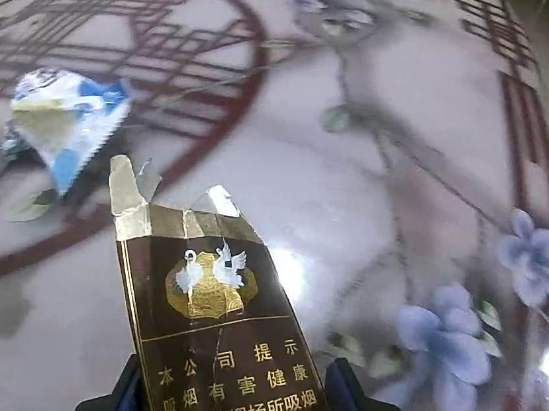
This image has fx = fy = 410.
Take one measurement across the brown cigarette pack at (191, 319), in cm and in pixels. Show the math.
Real span ≈ 4.5 cm
Endpoints: (131, 331), (289, 302)
Span in the image = √((289 - 131)² + (331 - 302)²) = 161 px
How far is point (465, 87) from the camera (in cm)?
26.9
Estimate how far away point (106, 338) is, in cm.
17.0
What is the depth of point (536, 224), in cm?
20.2
